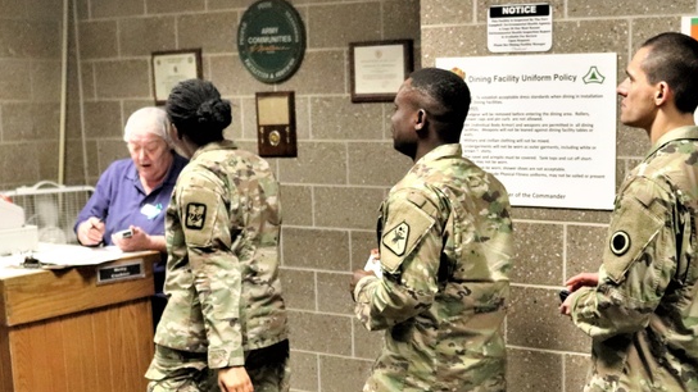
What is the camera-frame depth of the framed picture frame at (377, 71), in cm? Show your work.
Edges: (349, 67), (413, 67)
Physical size parallel to the image plane ~ 29.6 cm
Size in the image = 413 - 349 = 64 px
Focal length ~ 1020 px
Depth = focal length * physical size / size in the image = 1020 * 29.6 / 64 = 471.8 cm
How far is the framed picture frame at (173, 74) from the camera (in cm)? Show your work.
Edges: (161, 51), (161, 104)
Physical size parallel to the image plane ~ 27.2 cm
Size in the image = 104 - 51 = 53 px
Depth = focal length * physical size / size in the image = 1020 * 27.2 / 53 = 523.5 cm
